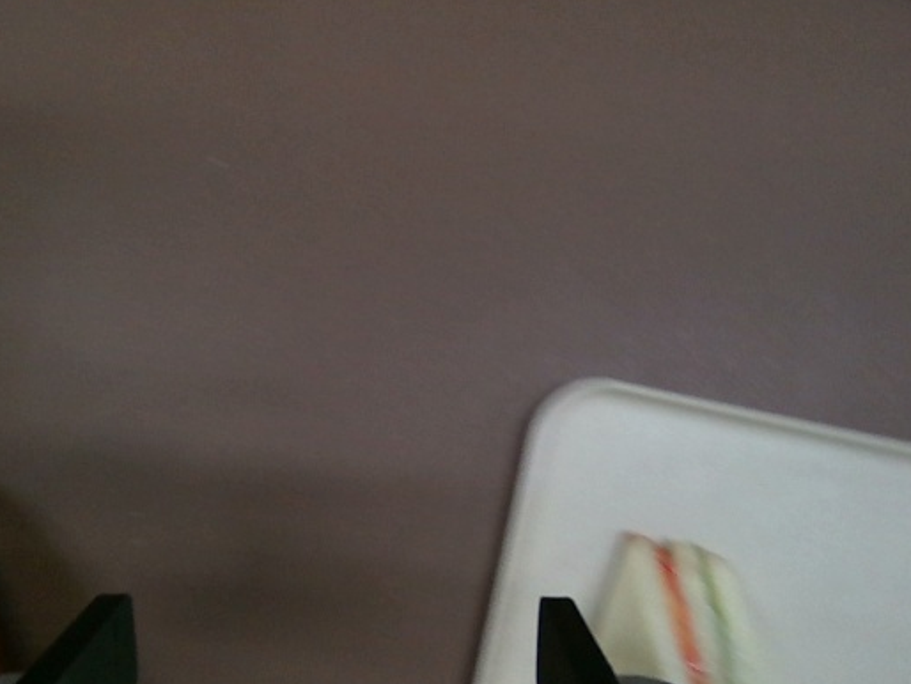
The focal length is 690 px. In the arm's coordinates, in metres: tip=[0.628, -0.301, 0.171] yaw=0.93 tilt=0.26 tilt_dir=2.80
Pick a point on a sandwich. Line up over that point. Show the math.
Sandwich: at (690, 633)
Going straight down, the gripper lands at: (393, 523)
Gap right in the picture: about 0.138 m
Gap up in the picture: about -0.051 m
Picture right, in the arm's axes = (cos(yaw), sin(yaw)) = (cos(0.93), sin(0.93)) = (0.598, 0.802)
Picture up, in the arm's axes = (-sin(yaw), cos(yaw)) = (-0.802, 0.598)
Move = gap right * picture right + gap up * picture up = 0.138 * (0.598, 0.802) + (-0.051) * (-0.802, 0.598) = (0.123, 0.080) m
Target = tip + move = (0.628, -0.301) + (0.123, 0.080) = (0.751, -0.221) m
Length of the move = sqrt(0.123^2 + 0.080^2) = 0.147 m
Lined up to begin with (within 0.02 m)? 0.147 >= 0.02, so no
